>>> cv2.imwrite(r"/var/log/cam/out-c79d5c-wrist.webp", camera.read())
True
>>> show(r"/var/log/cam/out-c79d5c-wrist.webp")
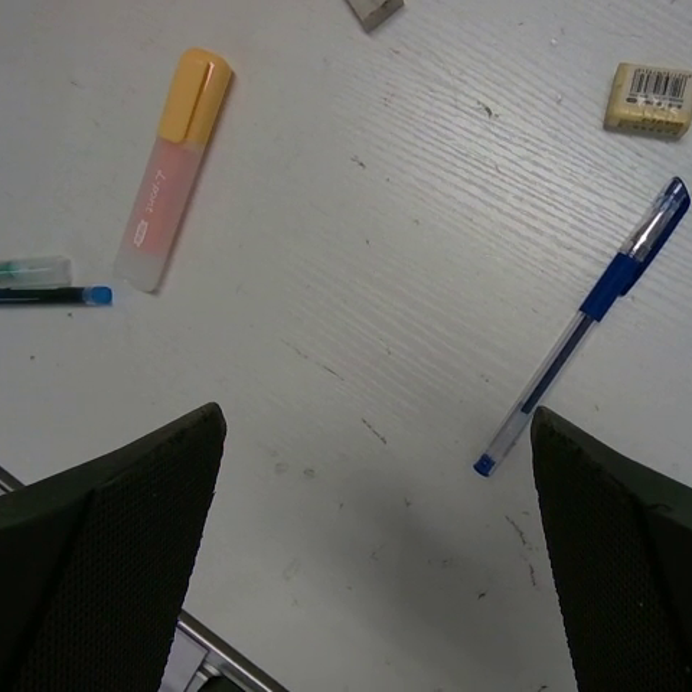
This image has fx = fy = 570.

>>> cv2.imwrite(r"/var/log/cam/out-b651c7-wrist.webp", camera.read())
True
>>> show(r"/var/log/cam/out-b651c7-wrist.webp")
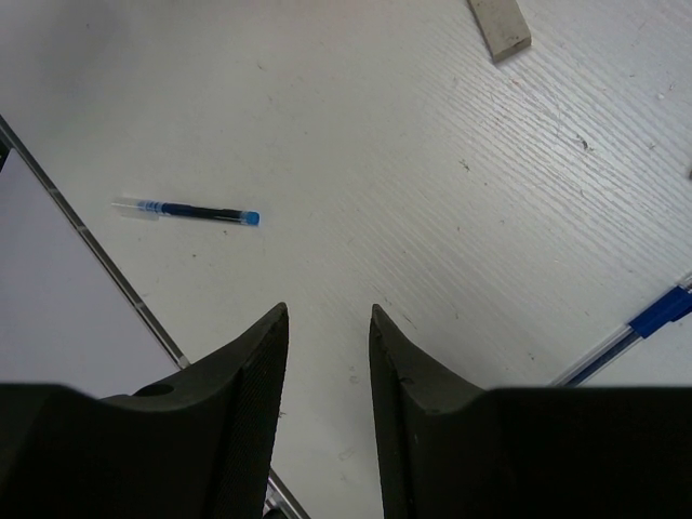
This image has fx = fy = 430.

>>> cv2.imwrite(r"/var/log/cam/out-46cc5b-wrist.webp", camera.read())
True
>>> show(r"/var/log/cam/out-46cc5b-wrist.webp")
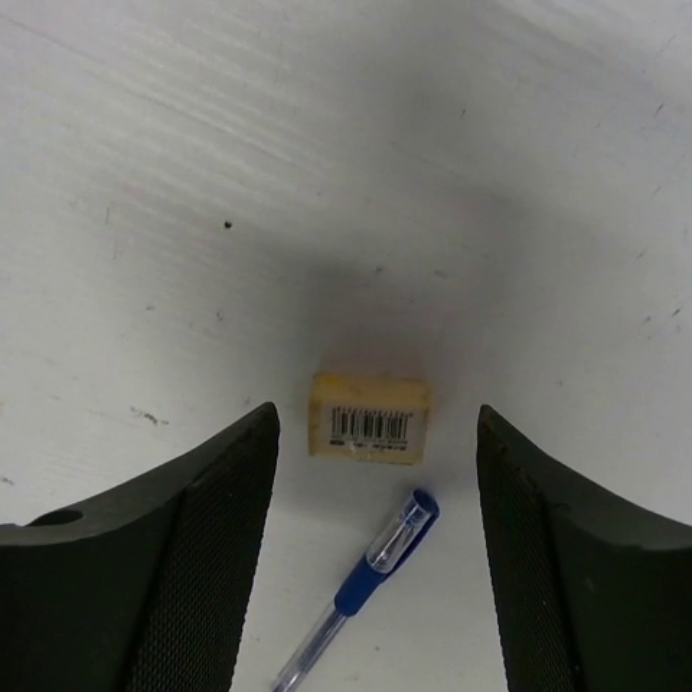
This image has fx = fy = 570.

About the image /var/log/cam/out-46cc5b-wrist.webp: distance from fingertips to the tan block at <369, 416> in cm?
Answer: Looks like 0.3 centimeters.
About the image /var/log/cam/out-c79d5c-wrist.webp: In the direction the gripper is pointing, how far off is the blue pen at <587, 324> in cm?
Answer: 8.2 centimeters more.
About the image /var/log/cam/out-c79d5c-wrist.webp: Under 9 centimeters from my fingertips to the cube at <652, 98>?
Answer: no
